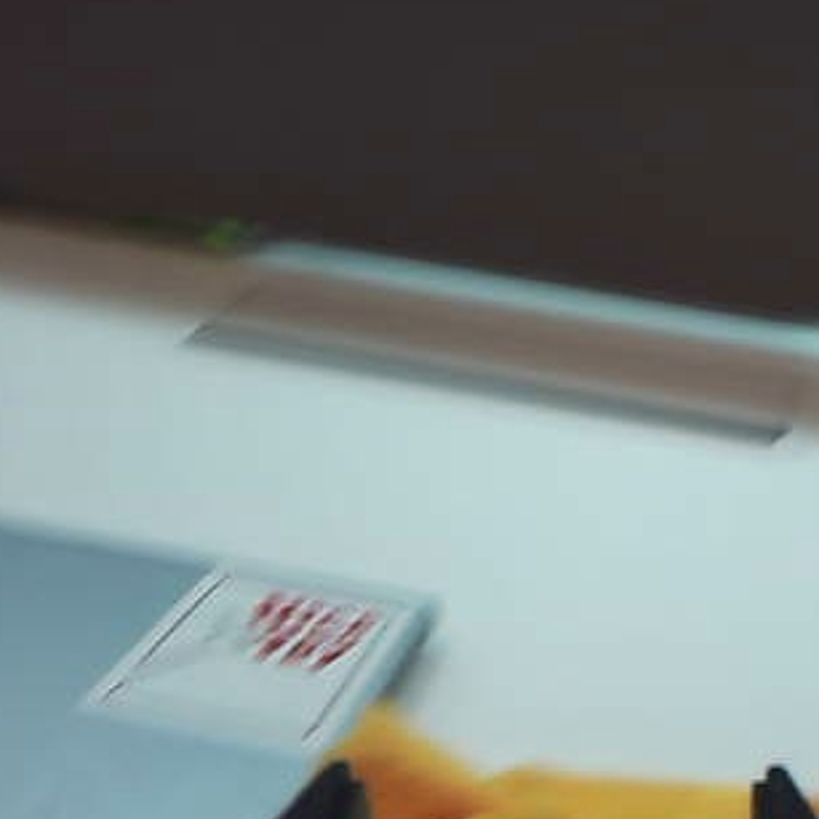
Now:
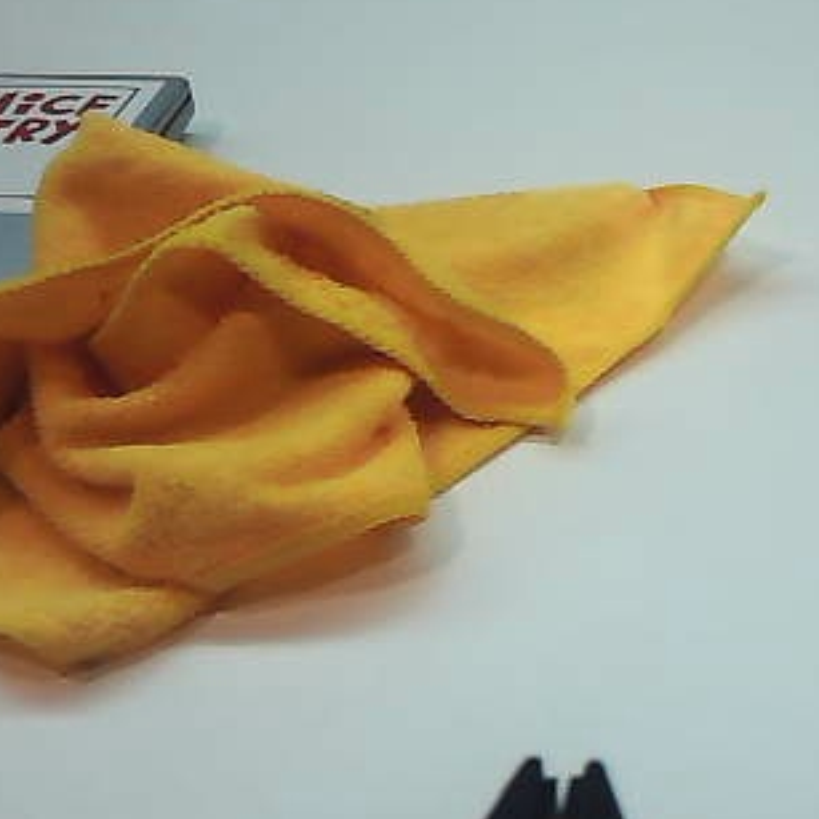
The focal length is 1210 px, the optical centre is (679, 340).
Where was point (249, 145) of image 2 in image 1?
[480, 664]
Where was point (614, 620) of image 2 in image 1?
out of view
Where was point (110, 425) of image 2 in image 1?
out of view
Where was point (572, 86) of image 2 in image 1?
[751, 642]
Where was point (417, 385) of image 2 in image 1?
out of view
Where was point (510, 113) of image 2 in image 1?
[694, 667]
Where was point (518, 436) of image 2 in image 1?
out of view
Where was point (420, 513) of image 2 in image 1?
out of view
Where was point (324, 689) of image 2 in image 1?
out of view
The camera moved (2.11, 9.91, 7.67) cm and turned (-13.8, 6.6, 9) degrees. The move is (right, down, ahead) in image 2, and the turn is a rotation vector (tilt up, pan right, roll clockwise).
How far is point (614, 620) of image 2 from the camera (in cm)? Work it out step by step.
In image 1: out of view, so can't triangulate
Estimated depth ≈ 26.2 cm
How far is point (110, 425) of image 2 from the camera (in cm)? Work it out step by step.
In image 1: out of view, so can't triangulate
Estimated depth ≈ 27.2 cm
